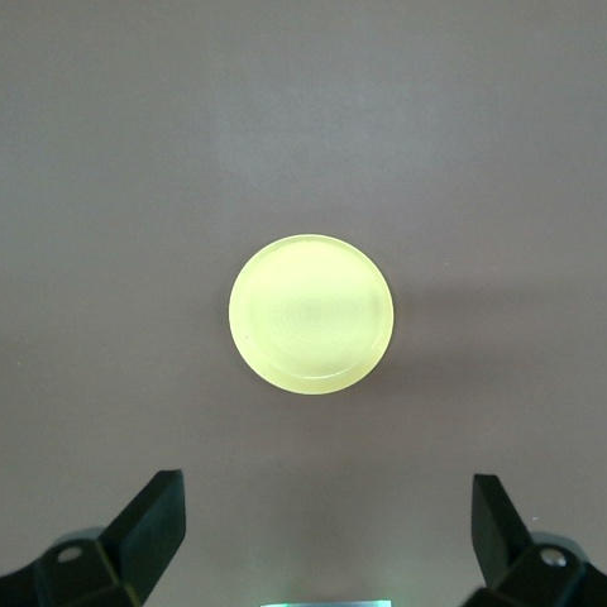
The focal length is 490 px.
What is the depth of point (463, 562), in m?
0.638
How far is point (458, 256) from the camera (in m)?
0.556
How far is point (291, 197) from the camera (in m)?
0.542
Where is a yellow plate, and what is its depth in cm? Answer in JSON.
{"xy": [312, 315], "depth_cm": 56.5}
